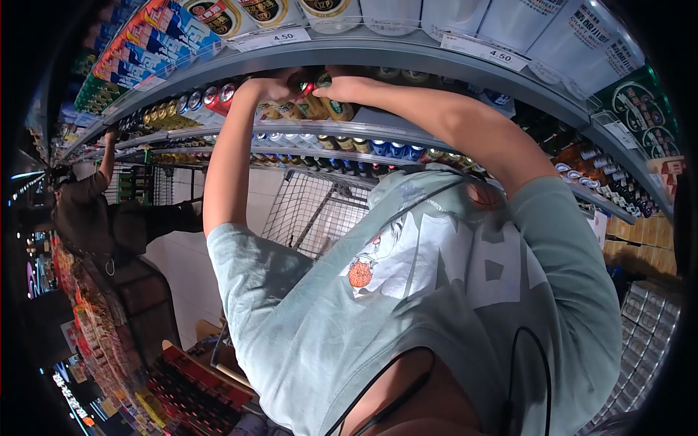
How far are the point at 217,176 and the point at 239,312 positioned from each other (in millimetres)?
205

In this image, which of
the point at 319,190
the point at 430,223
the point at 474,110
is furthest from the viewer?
the point at 319,190

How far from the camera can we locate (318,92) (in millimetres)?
377

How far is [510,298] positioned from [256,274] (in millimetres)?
281

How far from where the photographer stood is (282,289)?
27.4cm

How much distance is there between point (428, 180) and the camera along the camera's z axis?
377 mm

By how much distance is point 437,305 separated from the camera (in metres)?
0.17

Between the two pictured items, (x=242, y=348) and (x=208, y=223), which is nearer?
(x=242, y=348)

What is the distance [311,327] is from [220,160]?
0.901ft

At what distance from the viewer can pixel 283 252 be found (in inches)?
12.55

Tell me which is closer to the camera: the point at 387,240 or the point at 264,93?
the point at 387,240

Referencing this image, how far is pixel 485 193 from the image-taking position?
0.953ft

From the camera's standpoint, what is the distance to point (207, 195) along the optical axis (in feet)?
0.97

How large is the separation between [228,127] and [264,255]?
0.708 ft

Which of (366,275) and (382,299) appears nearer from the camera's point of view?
(382,299)

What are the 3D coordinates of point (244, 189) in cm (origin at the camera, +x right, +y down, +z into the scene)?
(-17.5, -6.0, 33.3)

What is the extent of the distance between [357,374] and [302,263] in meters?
0.20

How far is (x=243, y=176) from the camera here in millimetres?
325

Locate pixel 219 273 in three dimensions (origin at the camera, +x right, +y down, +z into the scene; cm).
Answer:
(-18.1, 6.6, 26.4)

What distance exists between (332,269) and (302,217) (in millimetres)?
788

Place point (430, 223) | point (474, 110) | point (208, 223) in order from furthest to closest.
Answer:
point (208, 223), point (430, 223), point (474, 110)

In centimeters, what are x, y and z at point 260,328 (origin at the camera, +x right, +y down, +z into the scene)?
(-10.1, 11.5, 21.6)

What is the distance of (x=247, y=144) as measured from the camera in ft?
1.05
